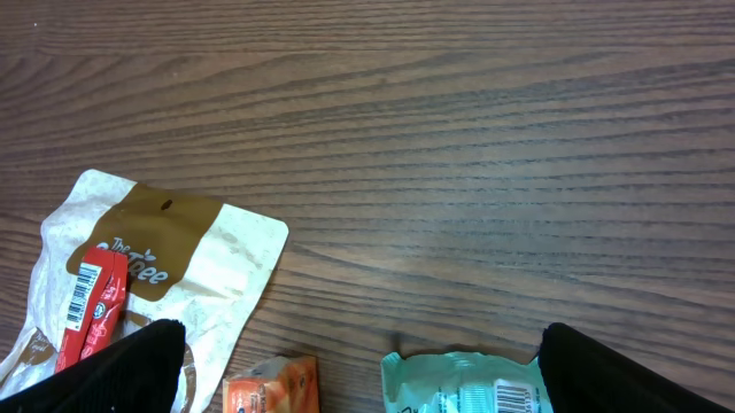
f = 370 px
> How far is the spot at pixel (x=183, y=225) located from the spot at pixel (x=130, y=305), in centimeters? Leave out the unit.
4.9
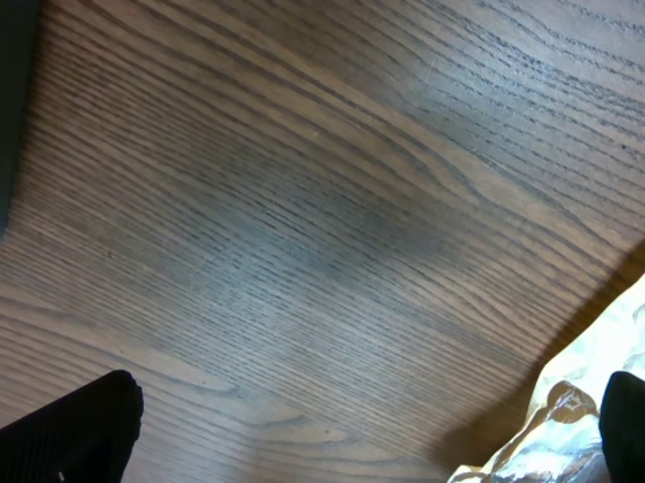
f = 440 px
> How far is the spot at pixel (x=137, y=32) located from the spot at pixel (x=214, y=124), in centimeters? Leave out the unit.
4.2
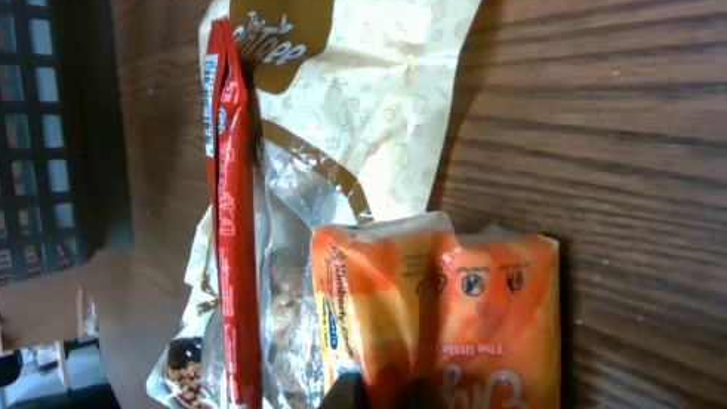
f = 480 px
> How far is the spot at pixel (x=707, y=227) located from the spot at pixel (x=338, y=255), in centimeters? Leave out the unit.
6.5
